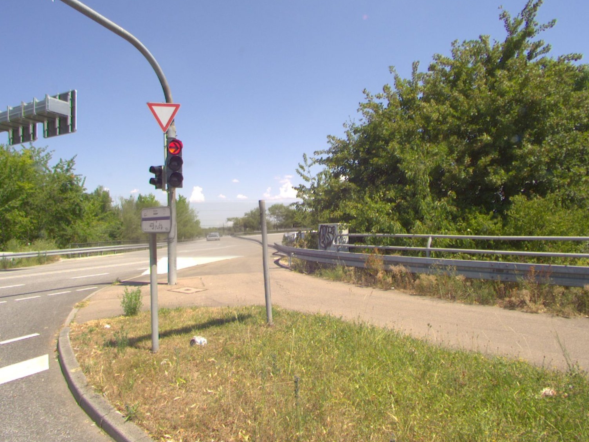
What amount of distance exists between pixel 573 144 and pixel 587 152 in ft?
3.79

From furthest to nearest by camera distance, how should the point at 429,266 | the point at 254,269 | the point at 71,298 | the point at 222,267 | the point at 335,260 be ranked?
the point at 222,267, the point at 254,269, the point at 335,260, the point at 71,298, the point at 429,266

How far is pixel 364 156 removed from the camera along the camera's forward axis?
11.7 m

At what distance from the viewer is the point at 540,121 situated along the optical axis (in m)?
9.29

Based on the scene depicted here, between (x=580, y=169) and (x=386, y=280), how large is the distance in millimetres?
6930

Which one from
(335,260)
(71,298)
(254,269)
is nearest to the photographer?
(71,298)

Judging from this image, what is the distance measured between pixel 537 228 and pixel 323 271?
4.72 metres

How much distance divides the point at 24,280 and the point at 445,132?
45.3 feet

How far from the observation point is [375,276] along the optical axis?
8.39 m

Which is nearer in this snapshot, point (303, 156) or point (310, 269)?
point (310, 269)

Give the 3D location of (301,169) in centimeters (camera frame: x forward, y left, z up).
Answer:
(1925, -32, 247)

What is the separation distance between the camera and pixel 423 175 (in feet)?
28.1

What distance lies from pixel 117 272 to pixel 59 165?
22809mm

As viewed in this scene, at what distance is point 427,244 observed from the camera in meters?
8.00

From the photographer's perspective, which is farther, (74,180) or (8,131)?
(74,180)

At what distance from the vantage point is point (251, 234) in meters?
4.89

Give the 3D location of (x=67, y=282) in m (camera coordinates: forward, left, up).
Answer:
(11.30, 6.88, -1.77)

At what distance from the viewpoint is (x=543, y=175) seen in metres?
8.93

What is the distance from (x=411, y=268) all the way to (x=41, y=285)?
9863 millimetres

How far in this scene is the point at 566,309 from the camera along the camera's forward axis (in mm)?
5836

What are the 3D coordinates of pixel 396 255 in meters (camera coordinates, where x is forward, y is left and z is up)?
(8.47, -2.21, -0.72)

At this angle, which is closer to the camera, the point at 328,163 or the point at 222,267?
the point at 328,163

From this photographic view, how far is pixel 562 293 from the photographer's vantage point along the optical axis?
19.5ft
